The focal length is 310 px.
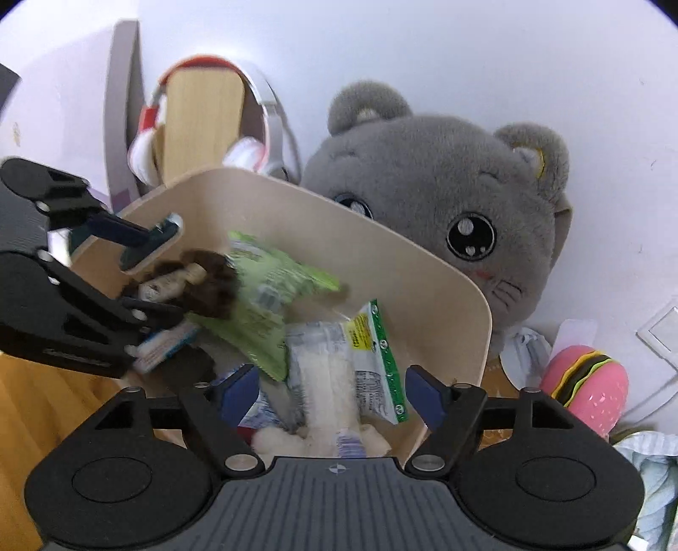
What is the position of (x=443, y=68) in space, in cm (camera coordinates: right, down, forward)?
(9.4, -20.2, 21.5)

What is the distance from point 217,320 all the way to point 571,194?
343 mm

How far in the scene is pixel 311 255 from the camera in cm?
30.3

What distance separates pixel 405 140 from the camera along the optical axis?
23.1cm

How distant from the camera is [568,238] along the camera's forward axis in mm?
258

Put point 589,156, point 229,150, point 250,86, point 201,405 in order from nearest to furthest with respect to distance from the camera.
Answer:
point 201,405
point 589,156
point 250,86
point 229,150

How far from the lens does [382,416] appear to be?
0.228 meters

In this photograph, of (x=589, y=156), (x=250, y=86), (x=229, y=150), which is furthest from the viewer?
(x=229, y=150)

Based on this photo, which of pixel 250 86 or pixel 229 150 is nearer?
pixel 250 86

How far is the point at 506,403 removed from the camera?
7.9 centimetres

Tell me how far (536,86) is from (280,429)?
1.120ft

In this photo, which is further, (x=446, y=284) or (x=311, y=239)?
(x=311, y=239)

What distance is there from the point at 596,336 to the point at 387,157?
34.3 centimetres

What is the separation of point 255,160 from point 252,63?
0.408ft

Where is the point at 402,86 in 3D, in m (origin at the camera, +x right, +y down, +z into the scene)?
(0.061, -0.196, 0.243)

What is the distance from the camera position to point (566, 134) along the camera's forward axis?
0.647ft

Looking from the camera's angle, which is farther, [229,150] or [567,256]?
[229,150]

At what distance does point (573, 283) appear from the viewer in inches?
11.14

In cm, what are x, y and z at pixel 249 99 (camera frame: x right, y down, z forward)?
(-9.5, -21.3, 28.5)

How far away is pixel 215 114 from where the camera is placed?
305mm

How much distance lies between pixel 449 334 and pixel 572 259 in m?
0.175

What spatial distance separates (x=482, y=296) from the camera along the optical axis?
0.705 ft

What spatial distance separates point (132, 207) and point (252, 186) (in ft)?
0.389
